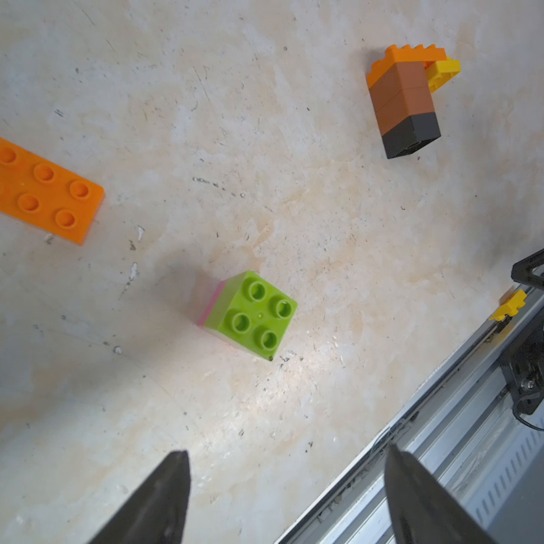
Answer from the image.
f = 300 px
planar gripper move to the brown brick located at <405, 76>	9cm to the right / 12cm up
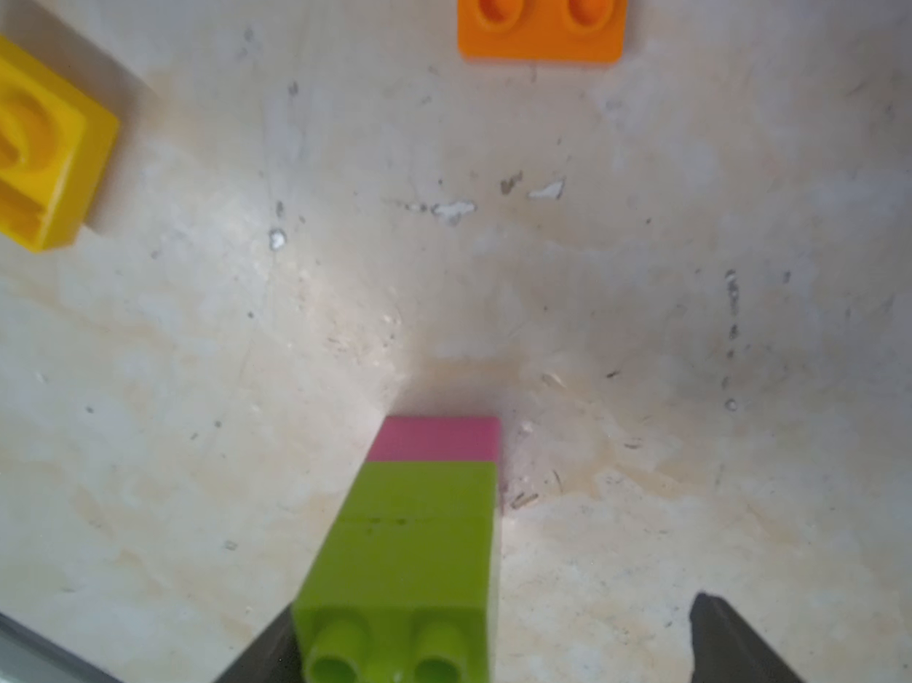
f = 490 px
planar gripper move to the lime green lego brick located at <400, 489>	2cm to the left / 1cm up
